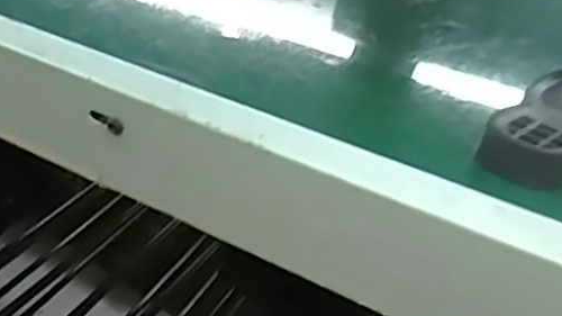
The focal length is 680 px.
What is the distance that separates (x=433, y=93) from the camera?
544mm

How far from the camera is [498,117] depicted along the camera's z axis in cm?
46.9

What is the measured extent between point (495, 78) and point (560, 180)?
163 millimetres

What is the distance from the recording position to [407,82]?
0.547m

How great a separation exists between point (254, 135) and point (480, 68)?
27.5 centimetres

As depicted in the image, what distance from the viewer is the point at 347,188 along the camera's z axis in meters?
0.403

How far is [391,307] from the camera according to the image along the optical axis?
0.420 meters

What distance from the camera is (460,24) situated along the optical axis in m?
0.697

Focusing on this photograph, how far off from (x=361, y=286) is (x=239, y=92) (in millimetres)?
158

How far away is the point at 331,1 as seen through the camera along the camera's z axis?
0.702 meters

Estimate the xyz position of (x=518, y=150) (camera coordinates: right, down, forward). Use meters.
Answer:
(0.146, -0.006, 0.452)

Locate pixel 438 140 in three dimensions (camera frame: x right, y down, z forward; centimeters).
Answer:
(10.8, -1.3, 49.9)

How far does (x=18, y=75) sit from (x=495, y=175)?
0.417m

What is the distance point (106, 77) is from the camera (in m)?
0.467

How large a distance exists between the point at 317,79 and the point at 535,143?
0.160m

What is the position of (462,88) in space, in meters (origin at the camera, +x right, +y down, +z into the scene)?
(0.140, -0.056, 0.562)

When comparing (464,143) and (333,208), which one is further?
(464,143)

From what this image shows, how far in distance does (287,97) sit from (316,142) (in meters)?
0.078

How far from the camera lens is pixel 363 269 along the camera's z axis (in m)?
0.420
